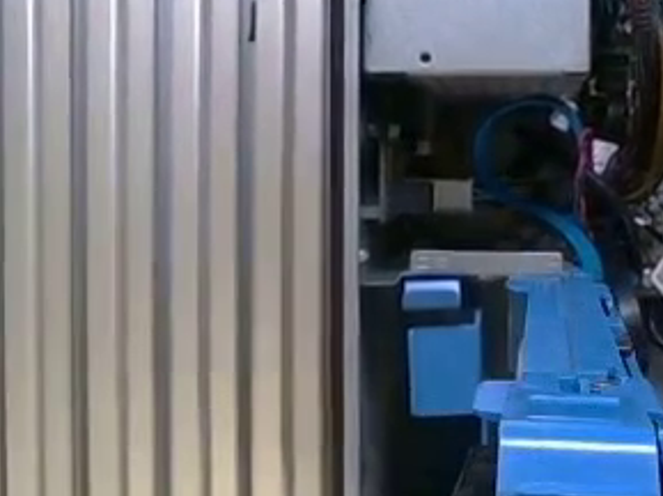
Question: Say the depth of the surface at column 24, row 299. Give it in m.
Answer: 0.458 m

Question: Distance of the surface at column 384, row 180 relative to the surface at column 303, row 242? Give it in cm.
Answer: 15.9 cm

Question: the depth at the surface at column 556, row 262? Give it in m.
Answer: 0.259 m

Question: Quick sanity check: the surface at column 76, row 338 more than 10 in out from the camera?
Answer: yep

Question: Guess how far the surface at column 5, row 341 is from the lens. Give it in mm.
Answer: 461 mm

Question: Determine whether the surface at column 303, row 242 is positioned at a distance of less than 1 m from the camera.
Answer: yep

